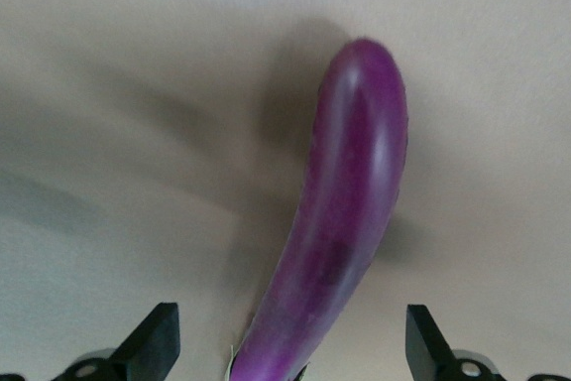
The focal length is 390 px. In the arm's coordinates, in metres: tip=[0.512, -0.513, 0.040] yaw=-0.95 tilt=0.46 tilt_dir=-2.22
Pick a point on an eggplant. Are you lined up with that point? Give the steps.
Eggplant: pixel (340, 233)
Going straight down, the gripper lands at: (292, 299)
Gap right in the image ≈ 0.021 m
Gap up in the image ≈ 0.036 m
Image right, in the arm's axes = (cos(yaw), sin(yaw)) = (cos(-0.95), sin(-0.95)) = (0.582, -0.813)
Image up, in the arm's axes = (-sin(yaw), cos(yaw)) = (0.813, 0.582)
Move = gap right * image right + gap up * image up = 0.021 * (0.582, -0.813) + 0.036 * (0.813, 0.582) = (0.041, 0.004) m
Goal = tip + move = (0.512, -0.513) + (0.041, 0.004) = (0.553, -0.509) m
Length of the move = sqrt(0.041^2 + 0.004^2) = 0.041 m
Lined up (within 0.02 m)? 0.041 >= 0.02, so no
